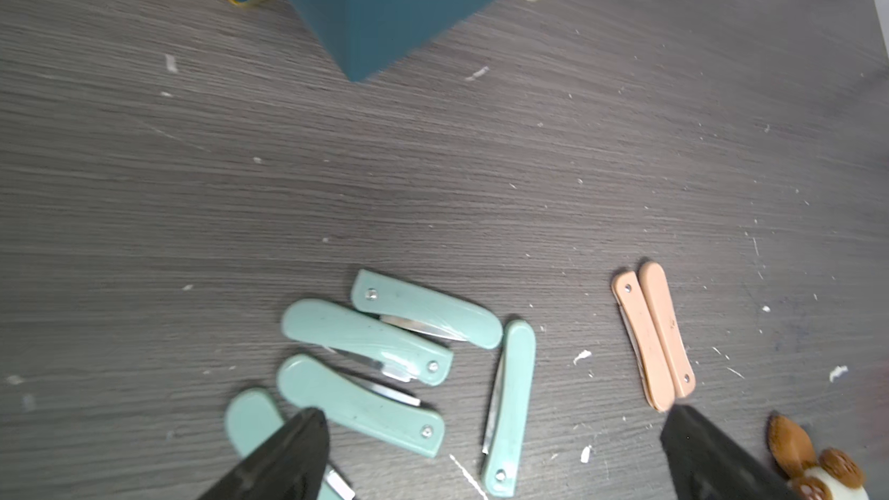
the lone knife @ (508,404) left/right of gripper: right
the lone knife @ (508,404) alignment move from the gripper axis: right: 0.5 inches, down: 4.3 inches
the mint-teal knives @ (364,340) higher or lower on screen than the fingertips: higher
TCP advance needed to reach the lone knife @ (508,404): 3.7 inches
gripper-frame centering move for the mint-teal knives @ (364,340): left: 2.8 inches, down: 2.3 inches
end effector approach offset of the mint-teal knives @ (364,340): 3.6 inches
